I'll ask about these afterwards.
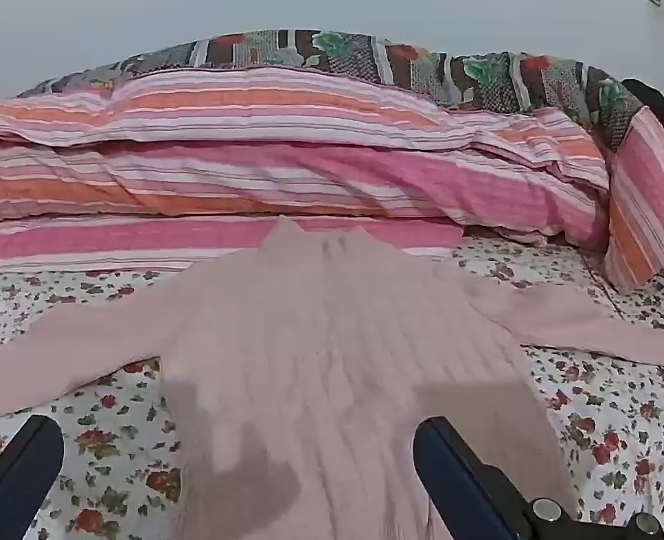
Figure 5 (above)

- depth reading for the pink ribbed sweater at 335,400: 35.3 centimetres
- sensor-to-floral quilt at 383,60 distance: 65.8 centimetres
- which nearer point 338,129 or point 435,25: point 338,129
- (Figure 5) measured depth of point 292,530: 24.8 centimetres
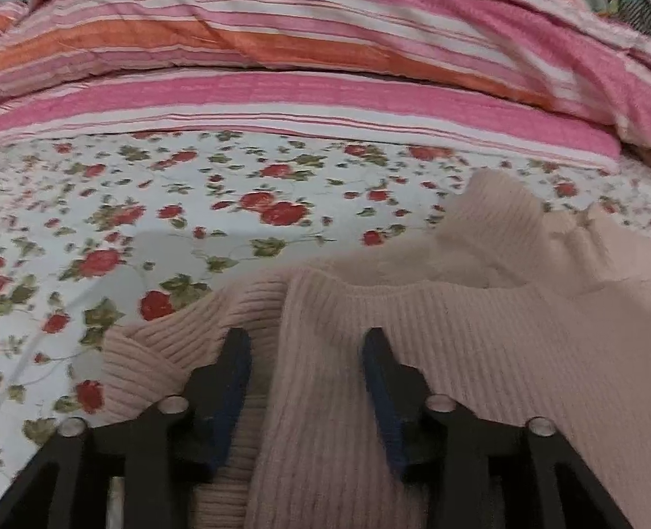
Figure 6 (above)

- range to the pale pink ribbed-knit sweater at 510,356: 11.0 centimetres
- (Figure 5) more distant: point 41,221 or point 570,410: point 41,221
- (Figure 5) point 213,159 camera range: 53.3 centimetres
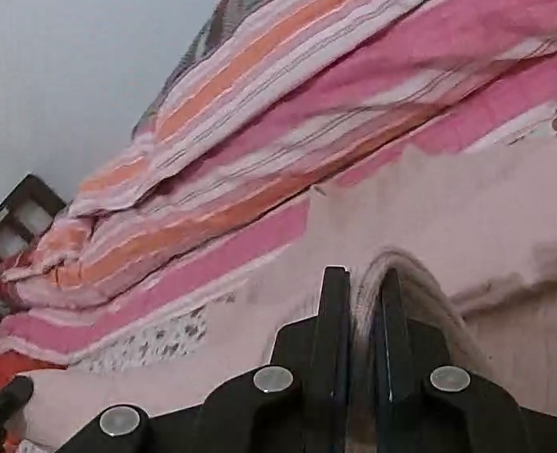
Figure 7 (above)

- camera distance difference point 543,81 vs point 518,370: 15.8 centimetres
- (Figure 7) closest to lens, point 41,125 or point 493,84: point 493,84
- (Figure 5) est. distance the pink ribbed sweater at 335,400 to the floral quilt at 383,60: 56.5 centimetres
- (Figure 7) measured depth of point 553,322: 23.5 centimetres
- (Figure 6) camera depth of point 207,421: 7.2 centimetres
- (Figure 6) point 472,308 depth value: 12.6 centimetres
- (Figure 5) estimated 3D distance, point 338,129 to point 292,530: 47.2 centimetres
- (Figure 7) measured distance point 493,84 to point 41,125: 117.8 centimetres
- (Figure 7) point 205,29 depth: 69.2 centimetres
